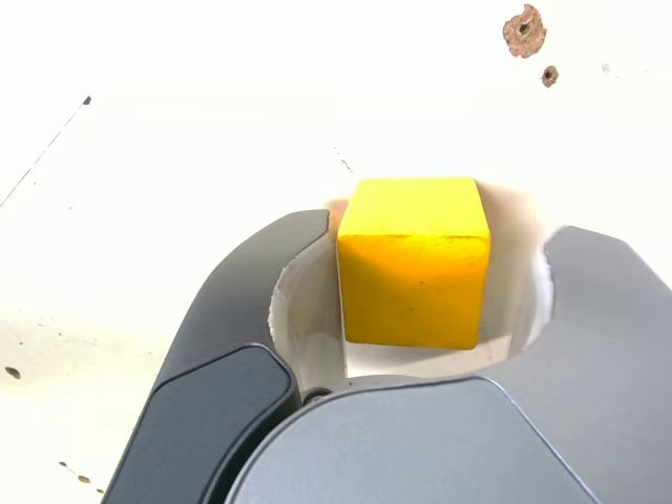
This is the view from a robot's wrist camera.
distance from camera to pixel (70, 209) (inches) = 7.0
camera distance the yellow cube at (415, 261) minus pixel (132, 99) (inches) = -1.5
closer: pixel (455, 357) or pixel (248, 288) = pixel (248, 288)
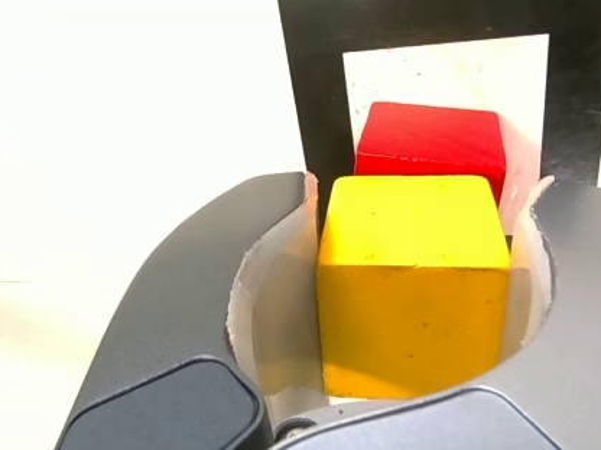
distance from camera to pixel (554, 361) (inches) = 2.5
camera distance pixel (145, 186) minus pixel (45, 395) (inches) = -3.7
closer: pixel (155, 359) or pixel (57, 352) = pixel (155, 359)
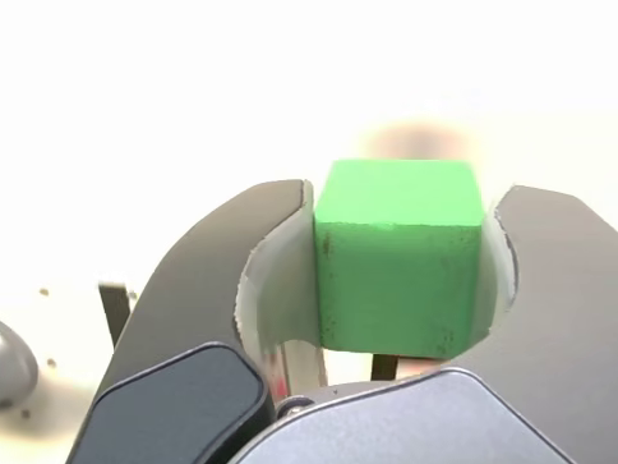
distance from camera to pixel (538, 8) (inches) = 9.4
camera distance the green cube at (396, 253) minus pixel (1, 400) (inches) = -10.9
